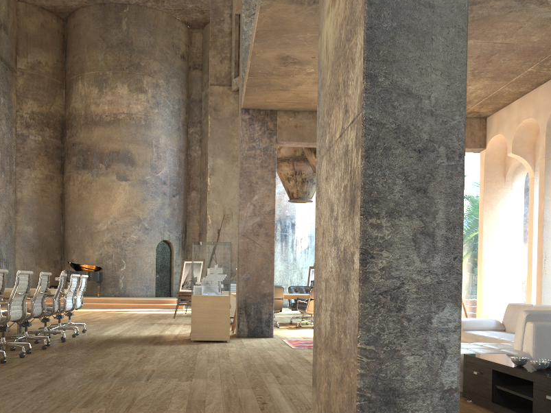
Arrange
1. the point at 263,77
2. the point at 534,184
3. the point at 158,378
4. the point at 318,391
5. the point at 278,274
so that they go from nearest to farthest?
the point at 318,391
the point at 158,378
the point at 263,77
the point at 534,184
the point at 278,274

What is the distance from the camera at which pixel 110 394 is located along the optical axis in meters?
4.64

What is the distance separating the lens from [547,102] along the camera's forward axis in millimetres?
8969

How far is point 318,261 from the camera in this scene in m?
3.49

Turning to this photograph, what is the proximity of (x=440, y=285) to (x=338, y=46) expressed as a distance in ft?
4.40

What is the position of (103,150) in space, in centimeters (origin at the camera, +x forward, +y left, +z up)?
(2355, 659, 212)

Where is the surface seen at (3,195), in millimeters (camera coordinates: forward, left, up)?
(21730, 9808, 380)

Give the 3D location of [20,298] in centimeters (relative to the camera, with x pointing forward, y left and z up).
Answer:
(711, 308, -110)

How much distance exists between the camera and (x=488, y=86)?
30.4ft

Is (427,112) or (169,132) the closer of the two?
(427,112)

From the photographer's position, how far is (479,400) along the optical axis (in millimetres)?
4447

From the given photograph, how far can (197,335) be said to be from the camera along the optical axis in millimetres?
9002

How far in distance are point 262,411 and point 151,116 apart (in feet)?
69.4

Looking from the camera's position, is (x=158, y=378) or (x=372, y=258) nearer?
(x=372, y=258)

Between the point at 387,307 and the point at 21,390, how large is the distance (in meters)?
3.56

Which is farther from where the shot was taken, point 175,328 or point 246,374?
point 175,328

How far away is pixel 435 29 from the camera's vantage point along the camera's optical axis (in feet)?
8.80

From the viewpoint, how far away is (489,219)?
10.7m

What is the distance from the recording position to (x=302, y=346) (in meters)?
8.56

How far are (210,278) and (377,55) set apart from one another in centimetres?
2527

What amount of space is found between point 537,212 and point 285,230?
48.2 feet

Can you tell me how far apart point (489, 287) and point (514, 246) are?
21.1m

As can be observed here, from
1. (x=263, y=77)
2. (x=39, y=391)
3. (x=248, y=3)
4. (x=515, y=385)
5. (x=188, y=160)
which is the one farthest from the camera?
(x=188, y=160)
